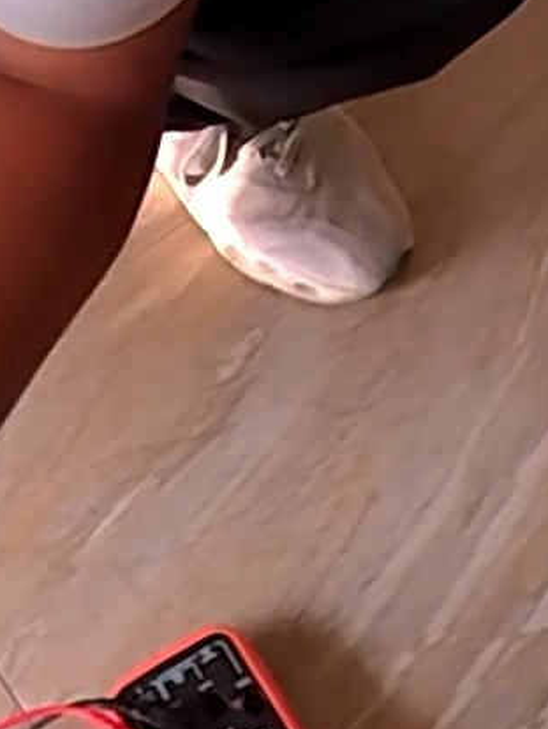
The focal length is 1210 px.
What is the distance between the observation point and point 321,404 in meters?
0.667

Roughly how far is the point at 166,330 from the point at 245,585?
153 millimetres

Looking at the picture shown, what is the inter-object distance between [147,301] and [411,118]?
0.654 ft

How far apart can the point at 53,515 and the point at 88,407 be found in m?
0.064

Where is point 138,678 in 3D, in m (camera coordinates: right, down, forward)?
(-0.066, 0.154, 0.590)

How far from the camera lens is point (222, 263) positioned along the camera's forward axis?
70.7cm

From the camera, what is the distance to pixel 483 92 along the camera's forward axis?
2.485 ft

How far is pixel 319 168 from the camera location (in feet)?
2.193

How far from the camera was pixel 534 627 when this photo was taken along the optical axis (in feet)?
2.054

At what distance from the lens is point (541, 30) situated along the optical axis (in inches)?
30.20

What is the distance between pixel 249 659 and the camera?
58.9 centimetres

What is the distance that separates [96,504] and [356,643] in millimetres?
158

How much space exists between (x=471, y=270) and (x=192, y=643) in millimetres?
266

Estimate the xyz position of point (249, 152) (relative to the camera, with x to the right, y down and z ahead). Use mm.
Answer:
(-14, -116, 661)

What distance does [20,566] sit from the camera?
2.110 feet

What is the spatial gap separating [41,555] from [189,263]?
188mm

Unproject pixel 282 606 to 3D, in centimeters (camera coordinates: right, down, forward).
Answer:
(0.5, 12.7, 63.3)

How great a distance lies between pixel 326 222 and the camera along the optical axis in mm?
665
